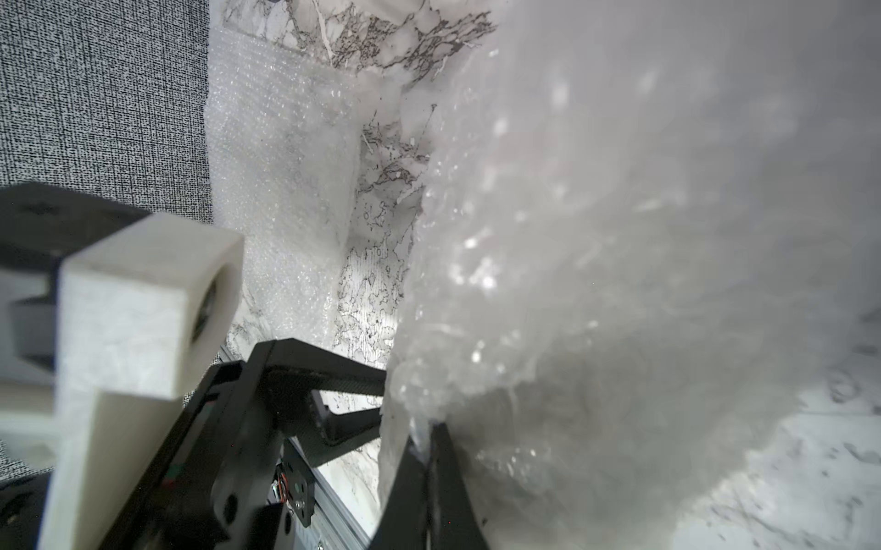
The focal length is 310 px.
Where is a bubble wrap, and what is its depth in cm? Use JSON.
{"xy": [282, 130], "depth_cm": 34.7}
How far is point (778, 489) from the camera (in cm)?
10.5
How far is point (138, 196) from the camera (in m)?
0.524
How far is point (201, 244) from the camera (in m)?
0.074
